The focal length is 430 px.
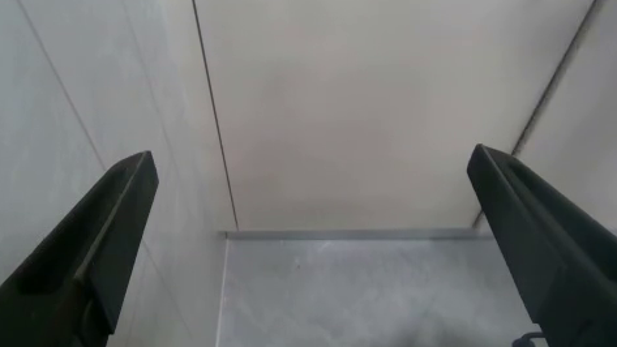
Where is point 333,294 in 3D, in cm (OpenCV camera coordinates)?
(4.3, 21.5, 75.9)

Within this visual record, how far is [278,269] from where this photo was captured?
0.785 metres

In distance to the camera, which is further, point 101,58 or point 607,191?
point 607,191

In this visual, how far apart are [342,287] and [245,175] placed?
30.6 centimetres

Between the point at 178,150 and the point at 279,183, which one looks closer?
the point at 178,150

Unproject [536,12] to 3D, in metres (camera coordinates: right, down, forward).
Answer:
(0.228, -0.162, 0.441)

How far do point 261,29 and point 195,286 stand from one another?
0.340m

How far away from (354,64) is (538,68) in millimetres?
211

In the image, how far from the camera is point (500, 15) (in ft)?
1.441

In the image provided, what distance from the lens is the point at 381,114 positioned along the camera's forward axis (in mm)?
526

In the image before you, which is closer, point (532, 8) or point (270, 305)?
point (532, 8)

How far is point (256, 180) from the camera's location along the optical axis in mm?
605

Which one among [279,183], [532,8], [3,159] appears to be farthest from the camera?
[279,183]

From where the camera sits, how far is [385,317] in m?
0.736

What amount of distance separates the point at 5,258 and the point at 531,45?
1.664 ft

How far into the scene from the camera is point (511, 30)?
1.490 ft

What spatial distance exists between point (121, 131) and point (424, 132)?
14.69 inches

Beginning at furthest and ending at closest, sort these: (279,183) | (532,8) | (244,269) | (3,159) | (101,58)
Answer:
(244,269) > (279,183) > (532,8) > (101,58) > (3,159)

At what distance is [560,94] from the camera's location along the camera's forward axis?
1.737 feet

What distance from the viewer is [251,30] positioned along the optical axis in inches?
16.69

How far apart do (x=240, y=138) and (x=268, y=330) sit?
356 mm

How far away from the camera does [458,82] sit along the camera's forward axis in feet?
1.640

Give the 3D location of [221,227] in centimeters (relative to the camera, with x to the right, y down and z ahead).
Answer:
(-14.4, 8.8, 68.8)
